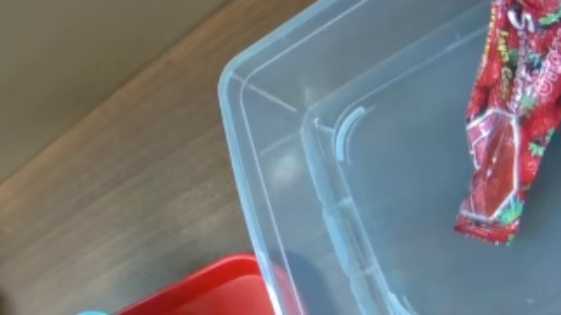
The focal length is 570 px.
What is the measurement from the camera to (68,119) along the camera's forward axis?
545 millimetres

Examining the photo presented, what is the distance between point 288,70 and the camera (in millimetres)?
346

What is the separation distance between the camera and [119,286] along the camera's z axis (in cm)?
47.5

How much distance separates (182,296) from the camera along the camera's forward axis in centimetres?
42.7

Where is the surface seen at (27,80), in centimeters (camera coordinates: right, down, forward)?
(-22.6, -6.9, 47.5)

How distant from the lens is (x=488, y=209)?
0.32 meters

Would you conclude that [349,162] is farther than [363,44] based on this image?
Yes

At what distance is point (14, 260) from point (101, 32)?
27.2cm

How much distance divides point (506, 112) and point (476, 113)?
1.4 cm

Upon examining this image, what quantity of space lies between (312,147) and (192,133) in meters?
0.12

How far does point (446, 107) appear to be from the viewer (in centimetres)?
36.3

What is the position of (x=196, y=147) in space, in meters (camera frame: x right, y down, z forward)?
(-0.070, -0.009, 0.463)

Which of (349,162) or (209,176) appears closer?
(349,162)

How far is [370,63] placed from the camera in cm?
37.9

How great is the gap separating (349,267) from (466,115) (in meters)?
0.12

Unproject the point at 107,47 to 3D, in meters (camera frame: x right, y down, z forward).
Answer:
(-0.152, -0.096, 0.477)

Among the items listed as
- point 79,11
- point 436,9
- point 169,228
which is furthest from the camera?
point 169,228

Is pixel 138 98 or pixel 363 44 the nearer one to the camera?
pixel 363 44

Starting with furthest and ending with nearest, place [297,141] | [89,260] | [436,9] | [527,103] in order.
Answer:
[89,260], [297,141], [436,9], [527,103]

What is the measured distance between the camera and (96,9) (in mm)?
434

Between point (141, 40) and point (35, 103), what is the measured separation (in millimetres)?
123

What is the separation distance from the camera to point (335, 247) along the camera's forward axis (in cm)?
37.5
